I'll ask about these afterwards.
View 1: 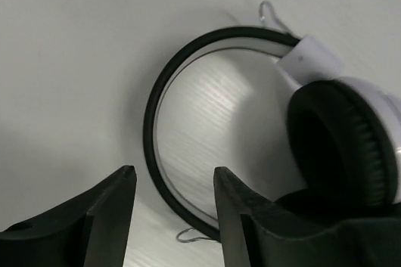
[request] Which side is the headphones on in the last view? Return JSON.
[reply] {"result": "right"}
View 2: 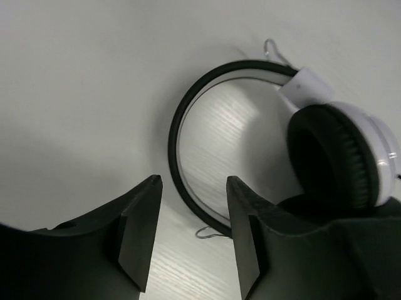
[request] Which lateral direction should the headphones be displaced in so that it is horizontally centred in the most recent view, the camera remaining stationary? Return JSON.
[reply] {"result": "left"}
